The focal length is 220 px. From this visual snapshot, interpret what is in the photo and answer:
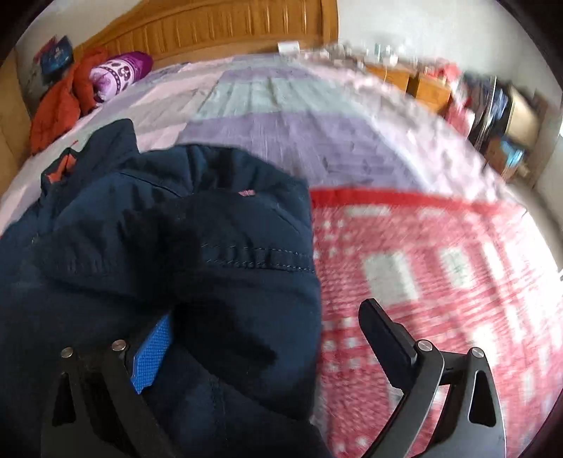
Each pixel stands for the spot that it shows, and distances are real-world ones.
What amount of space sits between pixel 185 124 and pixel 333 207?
304mm

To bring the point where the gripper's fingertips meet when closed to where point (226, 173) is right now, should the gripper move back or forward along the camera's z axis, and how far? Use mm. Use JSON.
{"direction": "forward", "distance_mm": 29}

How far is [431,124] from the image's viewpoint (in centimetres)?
36.0

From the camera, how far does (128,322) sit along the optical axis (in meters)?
0.098

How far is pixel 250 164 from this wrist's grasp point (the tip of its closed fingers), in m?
0.102

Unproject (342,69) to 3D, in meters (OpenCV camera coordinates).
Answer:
(0.287, -0.715, 0.682)

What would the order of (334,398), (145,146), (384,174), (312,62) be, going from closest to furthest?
(334,398) → (384,174) → (145,146) → (312,62)

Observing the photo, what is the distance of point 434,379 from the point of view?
4.2cm

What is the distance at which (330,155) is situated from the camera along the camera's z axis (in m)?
0.234

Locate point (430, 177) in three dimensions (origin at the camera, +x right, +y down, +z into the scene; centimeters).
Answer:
(20.1, -7.8, 21.9)

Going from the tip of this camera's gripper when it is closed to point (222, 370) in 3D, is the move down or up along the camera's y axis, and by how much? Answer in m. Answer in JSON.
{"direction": "down", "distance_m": 0.021}

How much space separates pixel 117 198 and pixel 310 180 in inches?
6.90

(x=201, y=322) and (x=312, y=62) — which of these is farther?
(x=312, y=62)

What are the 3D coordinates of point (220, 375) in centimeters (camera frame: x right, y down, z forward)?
(-2.4, 6.0, 7.8)

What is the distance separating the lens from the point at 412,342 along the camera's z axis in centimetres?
6.5

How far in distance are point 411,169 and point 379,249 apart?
15.2 cm

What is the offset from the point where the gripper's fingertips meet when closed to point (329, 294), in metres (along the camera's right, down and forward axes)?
(0.034, 0.000, 0.004)

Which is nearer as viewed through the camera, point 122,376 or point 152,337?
point 122,376

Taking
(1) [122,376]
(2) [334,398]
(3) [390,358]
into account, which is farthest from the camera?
(2) [334,398]

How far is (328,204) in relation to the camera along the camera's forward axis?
0.600 ft

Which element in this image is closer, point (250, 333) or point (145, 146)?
point (250, 333)

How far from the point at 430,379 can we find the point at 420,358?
0.014m

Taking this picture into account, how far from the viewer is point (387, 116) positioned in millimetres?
345

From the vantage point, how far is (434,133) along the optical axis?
32.5 cm

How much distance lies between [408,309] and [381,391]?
0.059 metres

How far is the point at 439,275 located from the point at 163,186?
232 millimetres

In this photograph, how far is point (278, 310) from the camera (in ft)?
0.287
